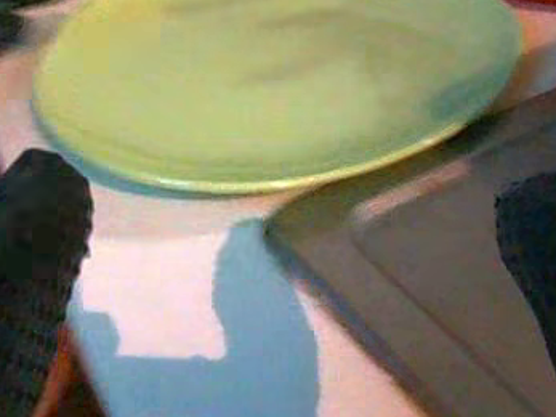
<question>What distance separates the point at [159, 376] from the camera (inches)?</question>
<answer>7.3</answer>
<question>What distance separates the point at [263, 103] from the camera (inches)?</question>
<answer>10.9</answer>
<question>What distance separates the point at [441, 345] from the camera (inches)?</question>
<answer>6.9</answer>
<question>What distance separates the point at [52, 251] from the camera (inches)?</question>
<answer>3.3</answer>
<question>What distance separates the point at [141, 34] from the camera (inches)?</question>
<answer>13.5</answer>
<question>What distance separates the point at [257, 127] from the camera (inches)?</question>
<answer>10.2</answer>
